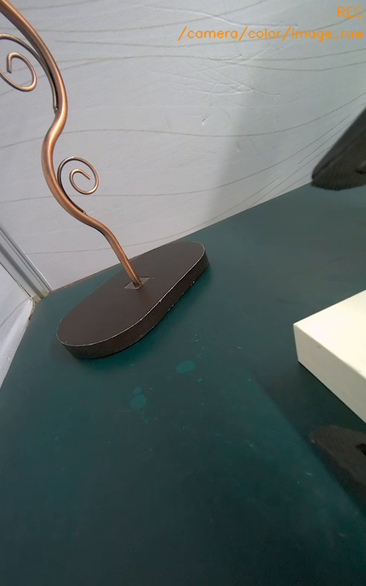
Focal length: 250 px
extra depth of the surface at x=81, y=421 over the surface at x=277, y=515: 0.08 m
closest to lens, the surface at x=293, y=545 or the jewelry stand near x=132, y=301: the surface at x=293, y=545
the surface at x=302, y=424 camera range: 0.13 m
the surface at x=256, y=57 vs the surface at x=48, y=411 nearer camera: the surface at x=48, y=411
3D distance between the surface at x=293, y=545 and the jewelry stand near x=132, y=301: 0.22 m
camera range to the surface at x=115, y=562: 0.11 m
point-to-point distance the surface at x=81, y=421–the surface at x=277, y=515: 0.14 m
